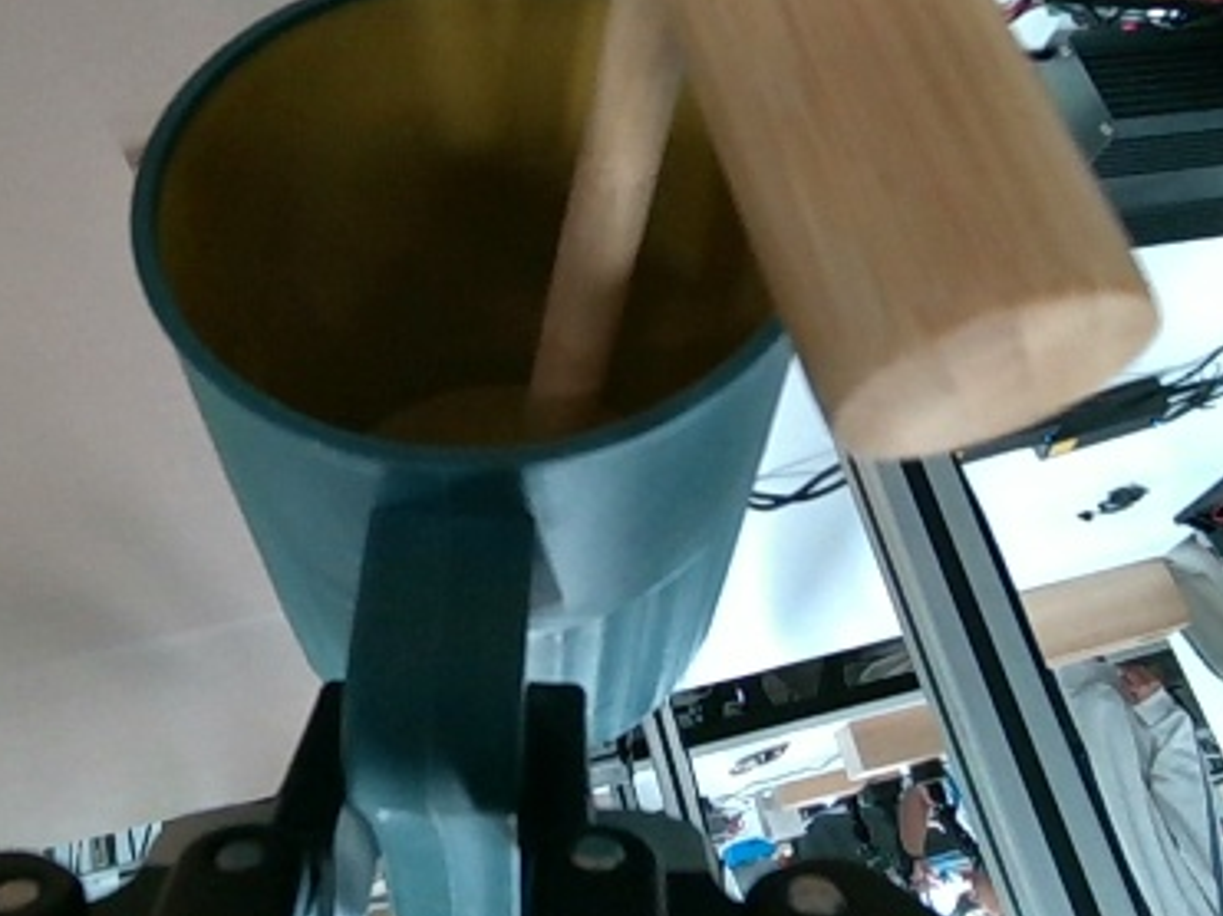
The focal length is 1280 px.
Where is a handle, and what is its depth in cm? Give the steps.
Position in the image: (443, 687)
Edges: (343, 700), (518, 708)
Size in the image = sqrt((518 - 343)**2 + (708 - 700)**2) = 175 px
Physical size ~ 1.7 cm
Distance from the camera = focal length * physical size / size in the image = 1280 * 1.7 / 175 = 12.4 cm
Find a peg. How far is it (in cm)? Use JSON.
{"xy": [601, 225], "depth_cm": 14.1}
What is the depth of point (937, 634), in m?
0.547
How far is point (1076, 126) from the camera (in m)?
0.588
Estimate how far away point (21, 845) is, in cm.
158.7
